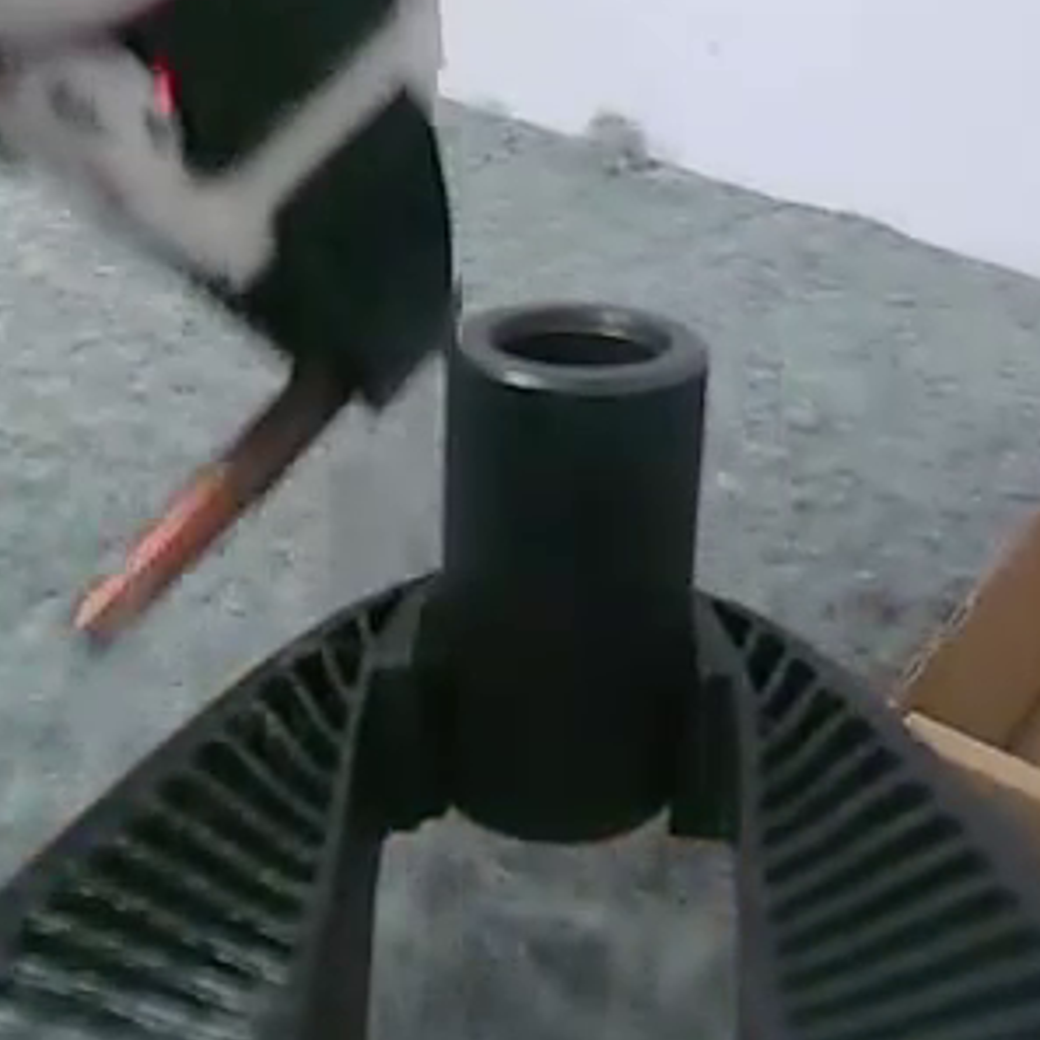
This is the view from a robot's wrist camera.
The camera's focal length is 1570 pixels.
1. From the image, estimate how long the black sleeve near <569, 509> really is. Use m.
roughly 0.039 meters
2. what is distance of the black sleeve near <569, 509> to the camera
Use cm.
roughly 10.8 centimeters
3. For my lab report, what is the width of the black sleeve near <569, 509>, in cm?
roughly 1.8 centimeters
